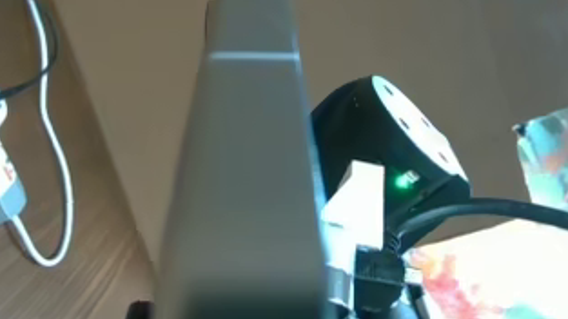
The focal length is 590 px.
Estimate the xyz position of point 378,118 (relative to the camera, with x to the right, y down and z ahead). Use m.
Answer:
(0.038, -0.017, 0.239)

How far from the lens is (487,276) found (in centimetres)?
260.1

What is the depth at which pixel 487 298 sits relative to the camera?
2.628 meters

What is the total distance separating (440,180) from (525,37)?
0.760 metres

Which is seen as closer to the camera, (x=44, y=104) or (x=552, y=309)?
(x=44, y=104)

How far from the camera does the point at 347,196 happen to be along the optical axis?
0.576 ft

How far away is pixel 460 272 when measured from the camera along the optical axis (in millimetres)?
2608

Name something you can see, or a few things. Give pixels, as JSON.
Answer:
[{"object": "phone", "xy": [256, 249]}]

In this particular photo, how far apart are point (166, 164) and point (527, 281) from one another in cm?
209.2

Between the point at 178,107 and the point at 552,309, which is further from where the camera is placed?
the point at 552,309

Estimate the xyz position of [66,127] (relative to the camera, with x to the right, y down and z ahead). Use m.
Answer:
(-0.322, -0.047, 0.852)

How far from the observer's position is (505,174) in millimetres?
971

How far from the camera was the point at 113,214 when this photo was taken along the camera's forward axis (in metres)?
0.935

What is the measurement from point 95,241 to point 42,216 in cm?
13.1

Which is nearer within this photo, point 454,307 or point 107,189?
point 107,189

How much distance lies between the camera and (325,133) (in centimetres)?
25.1

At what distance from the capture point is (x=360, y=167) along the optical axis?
200 millimetres

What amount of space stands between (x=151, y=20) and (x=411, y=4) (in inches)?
16.11
